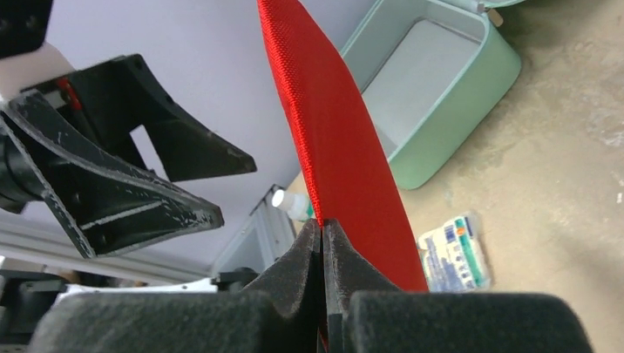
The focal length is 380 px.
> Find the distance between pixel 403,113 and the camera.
56.9cm
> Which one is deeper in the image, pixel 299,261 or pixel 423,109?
Pixel 423,109
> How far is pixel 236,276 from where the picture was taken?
52.6cm
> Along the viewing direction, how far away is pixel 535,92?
42.3cm
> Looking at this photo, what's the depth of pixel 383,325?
3.2cm
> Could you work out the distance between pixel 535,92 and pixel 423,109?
15.3cm
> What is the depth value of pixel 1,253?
64.0cm
